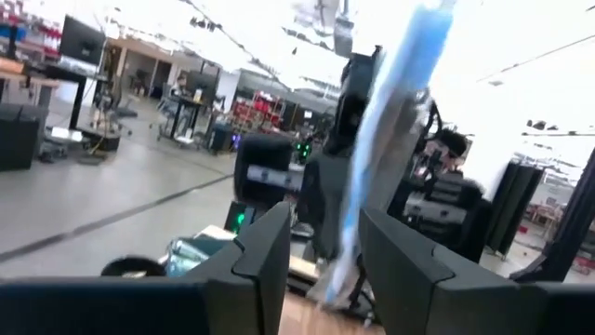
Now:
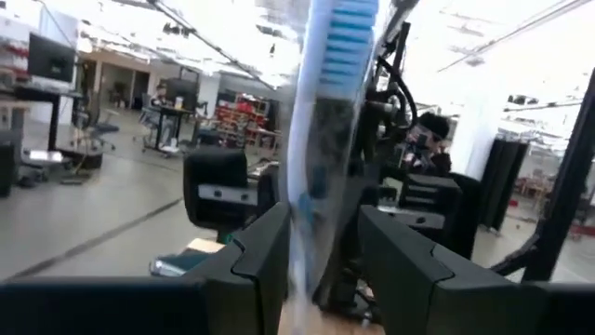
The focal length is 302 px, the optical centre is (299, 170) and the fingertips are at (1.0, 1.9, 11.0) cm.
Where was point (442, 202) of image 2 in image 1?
[464, 200]
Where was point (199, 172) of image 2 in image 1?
[250, 154]
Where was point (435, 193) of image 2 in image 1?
[460, 191]
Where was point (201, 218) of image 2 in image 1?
[246, 195]
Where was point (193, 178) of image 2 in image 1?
[245, 159]
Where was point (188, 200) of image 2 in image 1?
[237, 178]
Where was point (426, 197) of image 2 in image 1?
[451, 194]
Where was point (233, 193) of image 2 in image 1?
[278, 176]
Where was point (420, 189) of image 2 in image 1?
[447, 186]
